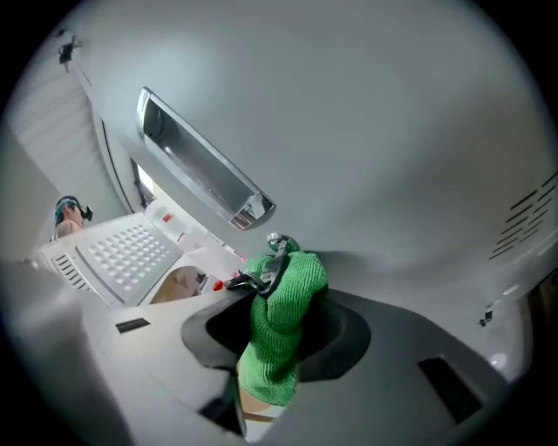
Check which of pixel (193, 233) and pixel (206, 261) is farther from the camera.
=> pixel (193, 233)
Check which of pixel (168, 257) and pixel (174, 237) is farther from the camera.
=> pixel (174, 237)
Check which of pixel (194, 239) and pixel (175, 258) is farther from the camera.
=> pixel (194, 239)
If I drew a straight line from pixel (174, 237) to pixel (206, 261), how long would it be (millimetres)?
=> 922
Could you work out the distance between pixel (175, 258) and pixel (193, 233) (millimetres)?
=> 791
